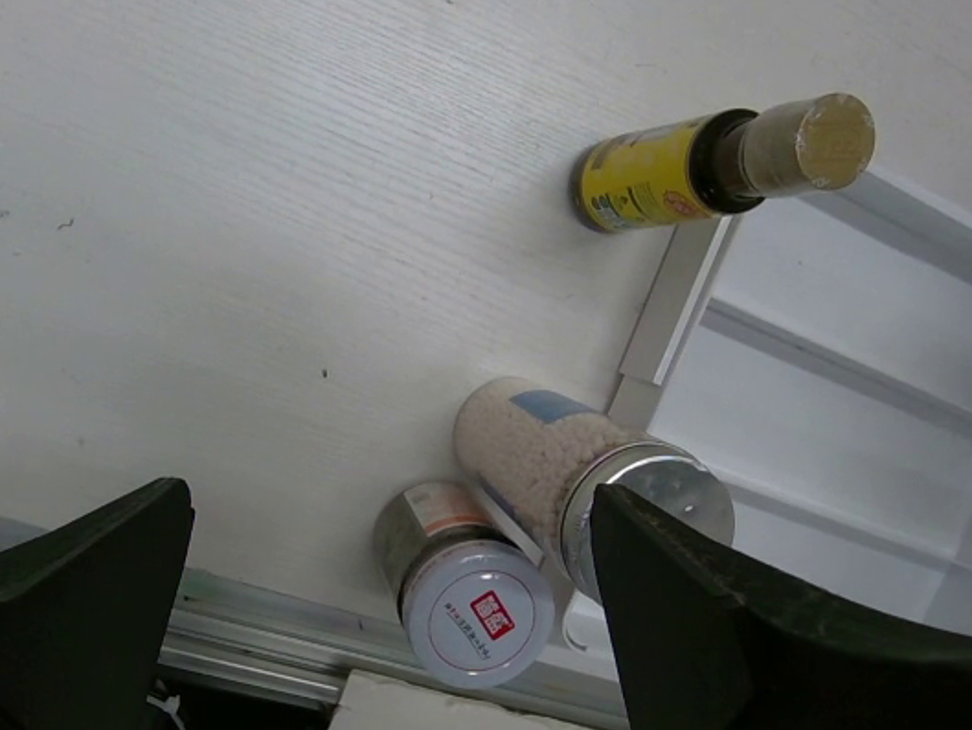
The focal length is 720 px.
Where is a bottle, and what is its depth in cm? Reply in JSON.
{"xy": [710, 166], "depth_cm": 24.8}
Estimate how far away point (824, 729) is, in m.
0.064
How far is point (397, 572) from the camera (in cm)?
31.1
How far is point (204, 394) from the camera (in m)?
0.341
